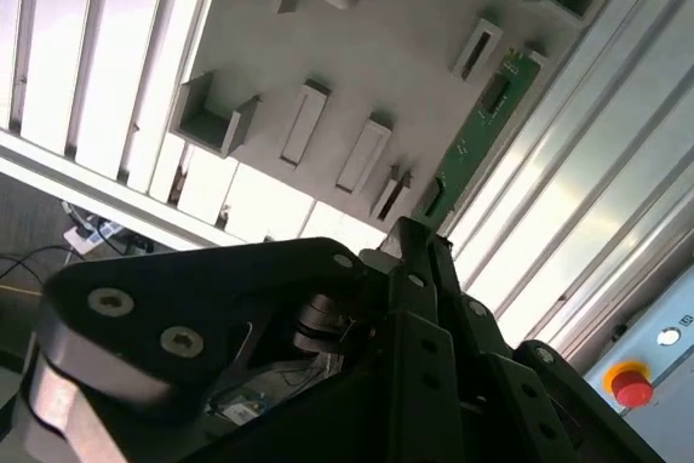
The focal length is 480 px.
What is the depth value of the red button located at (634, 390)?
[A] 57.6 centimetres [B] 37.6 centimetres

[B]

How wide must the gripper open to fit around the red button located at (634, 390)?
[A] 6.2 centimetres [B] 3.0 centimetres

[B]

